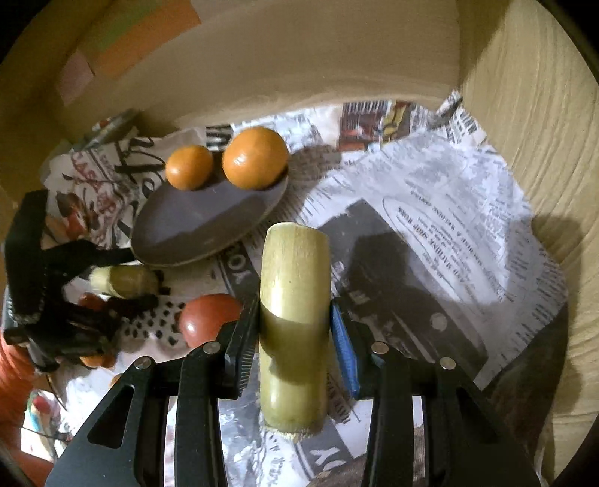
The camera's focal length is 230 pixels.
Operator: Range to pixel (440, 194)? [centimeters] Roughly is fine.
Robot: Pixel (440, 194) sits about 19 centimeters away.
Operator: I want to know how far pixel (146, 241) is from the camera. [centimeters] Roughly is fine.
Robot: Roughly 22 centimeters from the viewpoint.
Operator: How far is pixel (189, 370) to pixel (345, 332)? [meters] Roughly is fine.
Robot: My estimate is 0.06 meters.
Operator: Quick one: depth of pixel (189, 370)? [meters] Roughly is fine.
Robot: 0.06 meters from the camera.
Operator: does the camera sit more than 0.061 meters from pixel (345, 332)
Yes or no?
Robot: yes
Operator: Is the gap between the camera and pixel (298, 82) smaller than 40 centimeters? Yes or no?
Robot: yes
